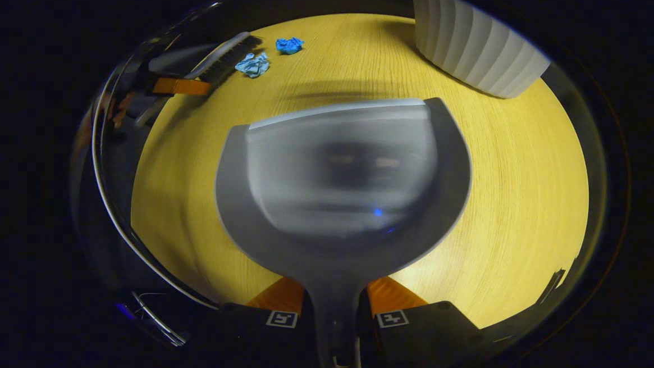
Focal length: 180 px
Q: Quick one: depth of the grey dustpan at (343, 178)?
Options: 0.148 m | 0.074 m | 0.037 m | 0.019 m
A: 0.148 m
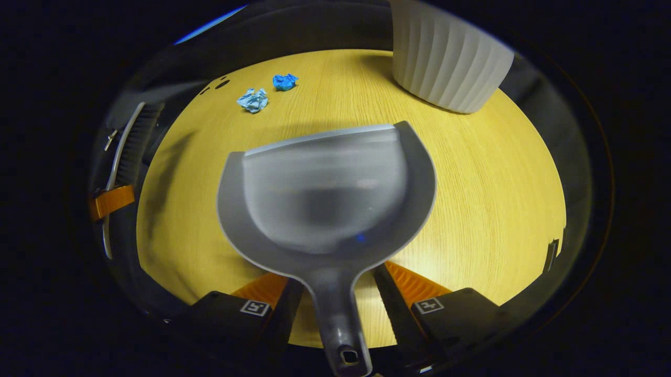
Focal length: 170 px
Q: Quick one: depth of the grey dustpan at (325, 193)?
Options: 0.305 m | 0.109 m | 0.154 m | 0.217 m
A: 0.154 m
